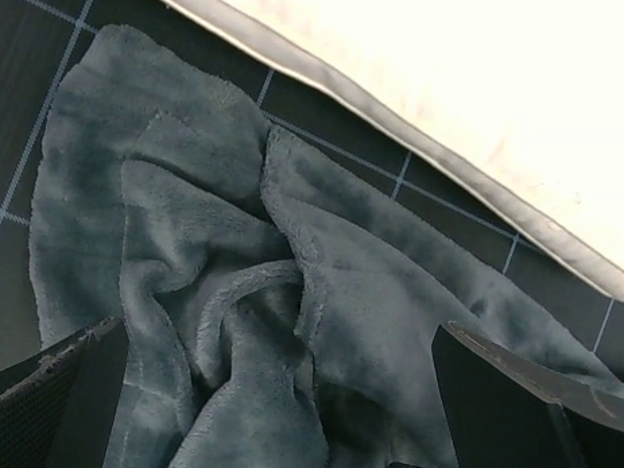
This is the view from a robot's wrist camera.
[INFO] nearer item, the surface at x=572, y=27 vs the surface at x=340, y=28: the surface at x=340, y=28
[INFO] viewer distance to the surface at x=23, y=189: 0.274 m
[INFO] the surface at x=28, y=116 camera distance: 0.274 m
[INFO] the surface at x=174, y=19 distance to camera: 0.300 m
[INFO] viewer distance to the surface at x=97, y=194: 0.280 m
[INFO] camera depth of the surface at x=90, y=309: 0.268 m
[INFO] Euclidean distance the surface at x=28, y=116 to the surface at x=340, y=28: 0.166 m
